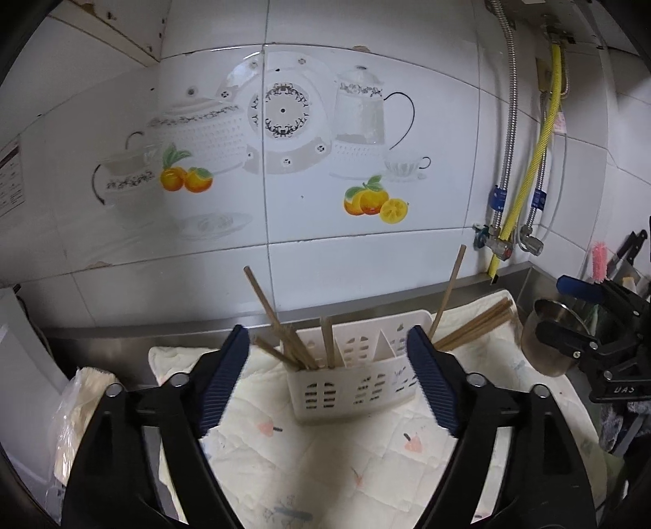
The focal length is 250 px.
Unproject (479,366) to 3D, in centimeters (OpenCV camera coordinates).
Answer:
(28.5, 19.6, 38.2)

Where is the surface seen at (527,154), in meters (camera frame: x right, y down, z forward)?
(0.411, -0.225, 0.358)

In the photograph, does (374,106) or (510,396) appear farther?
(374,106)

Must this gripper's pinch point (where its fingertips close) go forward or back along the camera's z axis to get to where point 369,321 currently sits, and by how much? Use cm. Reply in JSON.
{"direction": "forward", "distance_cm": 17.5}

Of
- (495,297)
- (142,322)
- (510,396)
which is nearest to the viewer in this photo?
(510,396)

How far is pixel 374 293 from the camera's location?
15.80 inches

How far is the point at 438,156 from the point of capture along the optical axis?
318 mm

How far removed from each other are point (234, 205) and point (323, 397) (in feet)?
0.822

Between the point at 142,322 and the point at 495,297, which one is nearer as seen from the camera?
the point at 142,322

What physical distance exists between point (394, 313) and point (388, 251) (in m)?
0.107

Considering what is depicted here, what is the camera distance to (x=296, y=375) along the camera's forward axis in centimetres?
23.9

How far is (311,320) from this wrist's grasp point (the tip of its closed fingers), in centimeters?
22.9

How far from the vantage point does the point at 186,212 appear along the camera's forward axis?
260mm

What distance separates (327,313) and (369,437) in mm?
197

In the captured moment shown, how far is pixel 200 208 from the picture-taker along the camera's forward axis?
26.3 cm

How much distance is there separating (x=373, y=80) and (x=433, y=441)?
48.9 cm

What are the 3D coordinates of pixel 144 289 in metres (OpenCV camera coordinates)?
(-0.258, 0.037, 0.282)

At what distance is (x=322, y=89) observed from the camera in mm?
238

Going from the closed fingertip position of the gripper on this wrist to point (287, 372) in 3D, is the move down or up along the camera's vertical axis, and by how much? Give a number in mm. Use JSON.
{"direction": "down", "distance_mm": 78}

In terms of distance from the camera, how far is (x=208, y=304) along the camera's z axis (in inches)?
12.77

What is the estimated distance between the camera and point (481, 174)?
35.3 centimetres

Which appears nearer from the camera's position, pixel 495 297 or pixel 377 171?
pixel 377 171

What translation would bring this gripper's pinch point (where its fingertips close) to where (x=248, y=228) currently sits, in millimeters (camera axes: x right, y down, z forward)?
(-97, -77, 163)

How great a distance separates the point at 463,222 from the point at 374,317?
22.7 centimetres

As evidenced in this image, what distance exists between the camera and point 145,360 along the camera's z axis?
0.982 feet

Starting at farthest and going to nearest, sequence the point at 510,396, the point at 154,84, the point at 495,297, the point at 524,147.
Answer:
the point at 495,297 → the point at 524,147 → the point at 154,84 → the point at 510,396

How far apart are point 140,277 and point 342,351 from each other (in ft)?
0.969
